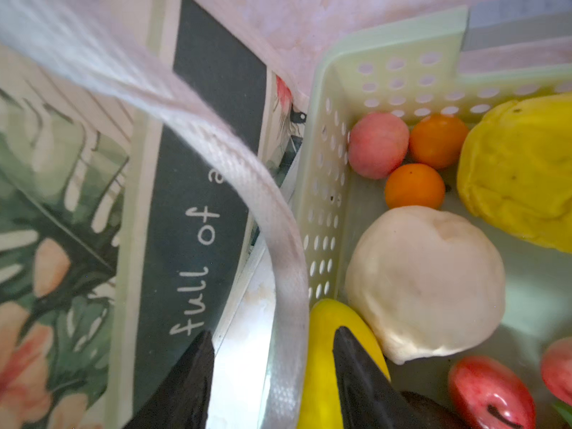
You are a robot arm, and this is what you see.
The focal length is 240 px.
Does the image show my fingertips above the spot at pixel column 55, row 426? Yes.
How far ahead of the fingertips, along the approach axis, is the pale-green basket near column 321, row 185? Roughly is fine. Approximately 74 millimeters.
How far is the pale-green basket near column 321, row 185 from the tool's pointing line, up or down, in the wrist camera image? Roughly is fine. Go 30 millimeters up.
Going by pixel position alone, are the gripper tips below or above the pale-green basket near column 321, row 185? In the 2D image, the gripper tips are below the pale-green basket near column 321, row 185.
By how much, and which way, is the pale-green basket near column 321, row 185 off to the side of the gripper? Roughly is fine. Just about 32 millimeters right.
